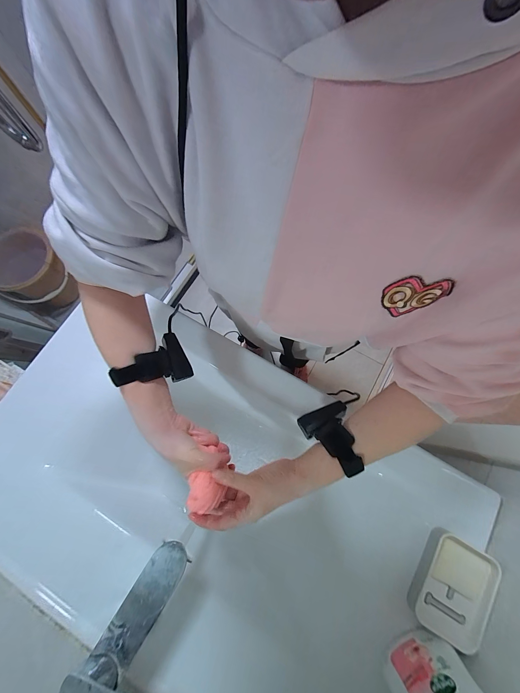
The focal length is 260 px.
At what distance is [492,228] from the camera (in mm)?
161

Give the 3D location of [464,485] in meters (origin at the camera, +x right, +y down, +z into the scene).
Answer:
(0.327, 0.222, 0.419)

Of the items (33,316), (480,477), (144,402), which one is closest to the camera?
(144,402)

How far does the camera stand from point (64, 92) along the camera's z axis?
0.178 m

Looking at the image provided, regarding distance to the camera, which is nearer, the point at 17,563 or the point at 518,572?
the point at 518,572

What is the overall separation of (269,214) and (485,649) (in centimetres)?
57.9

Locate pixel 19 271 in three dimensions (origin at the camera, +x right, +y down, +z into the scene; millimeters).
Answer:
(-1197, -375, 1307)

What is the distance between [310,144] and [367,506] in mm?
536

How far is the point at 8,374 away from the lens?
644 millimetres

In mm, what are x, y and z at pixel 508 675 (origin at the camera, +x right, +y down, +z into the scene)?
(289, 383, 306)

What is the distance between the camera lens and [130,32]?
14.9 cm

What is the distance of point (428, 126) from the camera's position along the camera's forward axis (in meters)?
0.137

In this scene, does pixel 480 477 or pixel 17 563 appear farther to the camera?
pixel 480 477

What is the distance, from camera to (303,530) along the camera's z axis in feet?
1.631

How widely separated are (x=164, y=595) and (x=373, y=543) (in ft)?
1.092

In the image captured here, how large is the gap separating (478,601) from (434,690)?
0.437 ft

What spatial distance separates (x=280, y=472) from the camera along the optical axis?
0.327 m

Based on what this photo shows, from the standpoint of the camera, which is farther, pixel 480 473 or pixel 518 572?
pixel 480 473

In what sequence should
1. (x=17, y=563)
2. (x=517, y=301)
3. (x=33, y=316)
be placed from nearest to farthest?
(x=517, y=301)
(x=17, y=563)
(x=33, y=316)

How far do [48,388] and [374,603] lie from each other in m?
0.657

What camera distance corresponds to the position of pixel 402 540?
41.8 centimetres

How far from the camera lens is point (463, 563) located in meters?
0.375

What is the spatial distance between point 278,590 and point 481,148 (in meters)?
0.627
